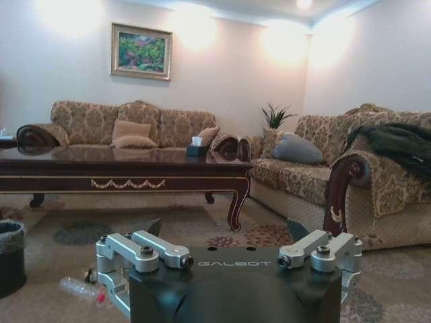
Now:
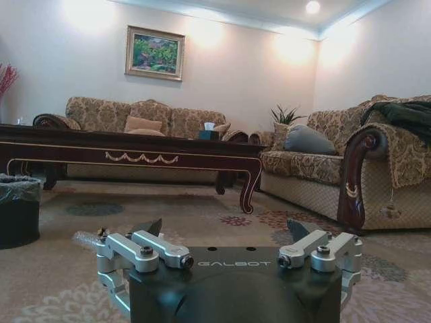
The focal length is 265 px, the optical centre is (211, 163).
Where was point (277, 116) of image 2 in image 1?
[267, 114]
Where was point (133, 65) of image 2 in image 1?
[119, 65]
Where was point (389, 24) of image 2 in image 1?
[381, 24]
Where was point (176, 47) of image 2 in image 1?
[163, 45]
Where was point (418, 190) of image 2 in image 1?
[400, 212]
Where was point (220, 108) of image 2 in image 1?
[210, 107]
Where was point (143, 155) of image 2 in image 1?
[129, 181]
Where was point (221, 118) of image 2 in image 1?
[211, 118]
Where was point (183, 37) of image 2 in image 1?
[170, 34]
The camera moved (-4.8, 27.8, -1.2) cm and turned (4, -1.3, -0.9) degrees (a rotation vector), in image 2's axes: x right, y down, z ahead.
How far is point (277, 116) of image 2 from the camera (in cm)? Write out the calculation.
Same point in image 1: (267, 114)
Lens distortion: small
Corrected for the turn = (267, 114) rotated by (-4, 1.3, 0.9) degrees = (273, 134)
Parallax in y = 134 - 116 = 18 px
Pixels from centre = 134 - 163 = -29 px
Depth = (focal length * move down - pixels from centre * move ahead) / parallax = (265 * 27.8 - (-29) * (-1.2)) / 18 = (7367 - 34.8) / 18 = 7332.2 / 18 = 407.3 cm
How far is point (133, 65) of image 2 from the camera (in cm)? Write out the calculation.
Same point in image 1: (119, 65)
Lens distortion: small
Corrected for the turn = (119, 65) rotated by (-4, 1.3, 0.9) degrees = (129, 85)
Parallax in y = 85 - 65 = 20 px
Pixels from centre = 85 - 163 = -78 px
Depth = (focal length * move down - pixels from centre * move ahead) / parallax = (265 * 27.8 - (-78) * (-1.2)) / 20 = (7367 - 93.6) / 20 = 7273.4 / 20 = 363.7 cm
